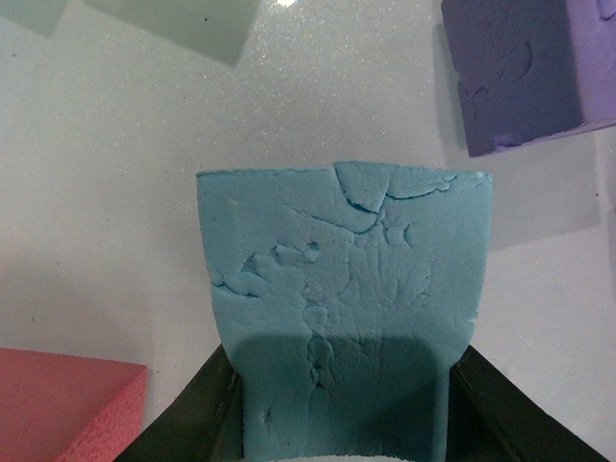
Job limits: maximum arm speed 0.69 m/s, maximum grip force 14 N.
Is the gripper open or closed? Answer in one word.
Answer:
Open
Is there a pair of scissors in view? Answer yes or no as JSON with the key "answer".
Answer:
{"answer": "no"}
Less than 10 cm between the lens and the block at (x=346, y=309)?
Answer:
Yes.
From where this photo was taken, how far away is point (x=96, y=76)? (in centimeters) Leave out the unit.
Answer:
12.8
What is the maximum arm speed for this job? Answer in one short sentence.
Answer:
The maximum arm speed is 0.69 m/s.
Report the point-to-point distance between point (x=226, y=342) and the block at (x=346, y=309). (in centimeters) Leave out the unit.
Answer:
2.4
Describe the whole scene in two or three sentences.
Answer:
A worn, dented blue block sits near the middle of the view, with the dark gripper fingers at the bottom edge on either side of its lower end. A purple block is at the upper right and a red one is at the lower left, both partly cut off by the frame. They are all seen against a pale grey surface, with a greyish-green shape along the top edge.
